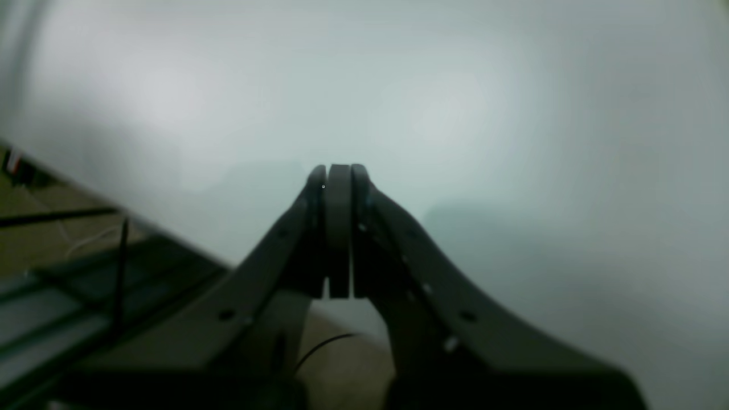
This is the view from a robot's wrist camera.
Depth of the spot at (409, 49) from the viewer? (in cm)
Answer:
roughly 13.9 centimeters
Can you tell how far the spot at (571, 34) is from the camera? (in cm)
Answer:
roughly 13.1 centimeters
Could you estimate how far the spot at (439, 277) is from the camera? (in cm)
Answer:
roughly 6.5 centimeters
Distance of the spot at (295, 246) relative to the spot at (361, 43)? (in cm)
Answer:
roughly 10.7 centimeters
I want to know how far the spot at (439, 277) is from the spot at (384, 221). (in cm)
Answer:
roughly 2.3 centimeters
How far is the spot at (384, 221) from me, looking through this camera? (in cm)
Answer:
roughly 8.3 centimeters
